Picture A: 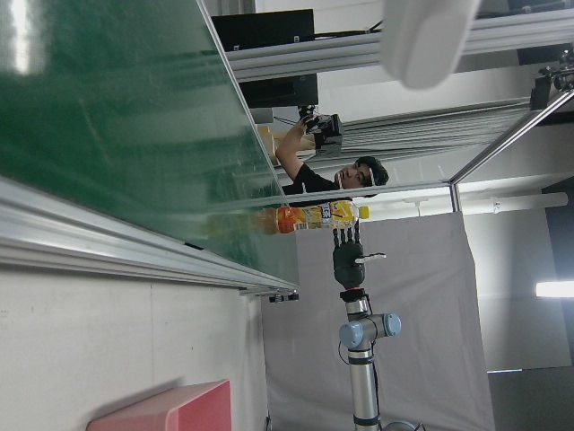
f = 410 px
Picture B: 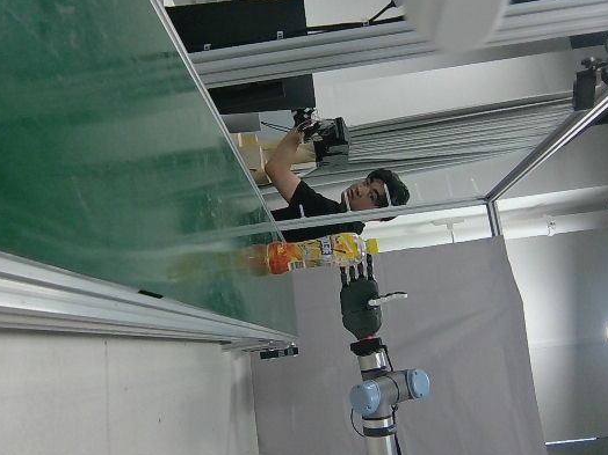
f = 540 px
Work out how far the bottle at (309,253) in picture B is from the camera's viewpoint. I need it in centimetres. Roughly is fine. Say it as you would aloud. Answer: One hundred seventeen centimetres.
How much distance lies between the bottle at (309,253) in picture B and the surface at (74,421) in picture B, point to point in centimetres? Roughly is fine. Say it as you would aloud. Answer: Sixty-four centimetres.
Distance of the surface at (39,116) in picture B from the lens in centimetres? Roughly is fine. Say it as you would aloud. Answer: Twenty-three centimetres.
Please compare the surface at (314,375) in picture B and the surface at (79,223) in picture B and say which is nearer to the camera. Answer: The surface at (79,223) in picture B.
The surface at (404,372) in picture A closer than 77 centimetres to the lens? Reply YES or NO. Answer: NO.
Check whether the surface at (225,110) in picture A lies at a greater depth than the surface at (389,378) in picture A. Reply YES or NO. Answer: NO.
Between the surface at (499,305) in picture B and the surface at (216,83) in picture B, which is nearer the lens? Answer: The surface at (216,83) in picture B.
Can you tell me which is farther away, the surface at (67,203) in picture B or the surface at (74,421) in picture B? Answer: The surface at (74,421) in picture B.
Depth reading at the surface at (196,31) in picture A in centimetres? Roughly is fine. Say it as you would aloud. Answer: Thirty-nine centimetres.
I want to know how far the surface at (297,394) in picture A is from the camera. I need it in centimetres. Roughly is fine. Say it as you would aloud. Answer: One hundred seventy-seven centimetres.
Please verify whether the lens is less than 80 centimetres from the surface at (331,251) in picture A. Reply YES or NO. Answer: NO.
